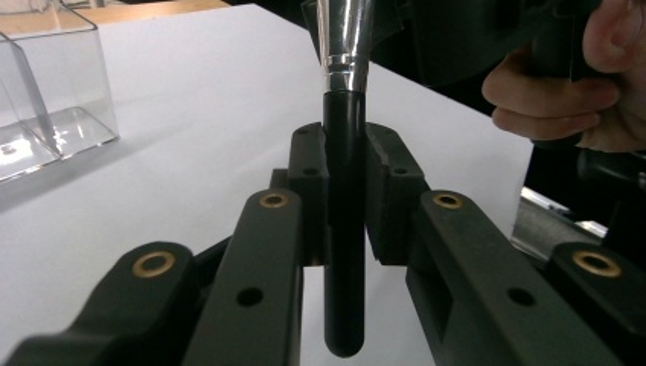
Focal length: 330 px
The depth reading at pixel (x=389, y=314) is 20.5 cm.
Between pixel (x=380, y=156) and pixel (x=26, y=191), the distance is 23.6 cm.
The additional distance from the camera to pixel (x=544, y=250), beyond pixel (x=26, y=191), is 117.1 cm.
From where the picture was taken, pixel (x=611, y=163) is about 27.7 cm away.
